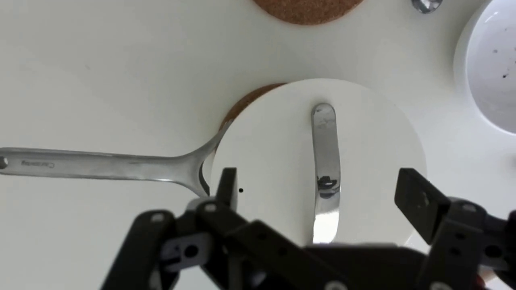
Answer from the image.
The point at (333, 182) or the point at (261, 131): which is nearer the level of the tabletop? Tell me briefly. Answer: Of the point at (333, 182) and the point at (261, 131), the point at (261, 131) is lower.
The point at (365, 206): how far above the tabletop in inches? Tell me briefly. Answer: Relative to the tabletop, the height of the point at (365, 206) is 5.0 inches.
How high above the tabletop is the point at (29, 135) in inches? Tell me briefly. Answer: Measured up from the tabletop, the point at (29, 135) is at 0.0 inches.
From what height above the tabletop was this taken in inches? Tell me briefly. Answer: The lens's height over the tabletop is 15.2 inches.
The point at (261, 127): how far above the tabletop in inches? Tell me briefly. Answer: The point at (261, 127) is 4.9 inches above the tabletop.
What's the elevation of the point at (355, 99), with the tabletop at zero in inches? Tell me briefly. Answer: Measured up from the tabletop, the point at (355, 99) is at 4.8 inches.
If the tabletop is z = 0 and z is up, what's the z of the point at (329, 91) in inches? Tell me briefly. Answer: The point at (329, 91) is 4.8 inches above the tabletop.
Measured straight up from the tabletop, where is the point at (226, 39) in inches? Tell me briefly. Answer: The point at (226, 39) is 0.0 inches above the tabletop.
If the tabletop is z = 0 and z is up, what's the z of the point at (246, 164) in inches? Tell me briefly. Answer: Relative to the tabletop, the height of the point at (246, 164) is 4.9 inches.
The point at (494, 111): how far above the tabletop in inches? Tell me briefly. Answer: Measured up from the tabletop, the point at (494, 111) is at 0.9 inches.
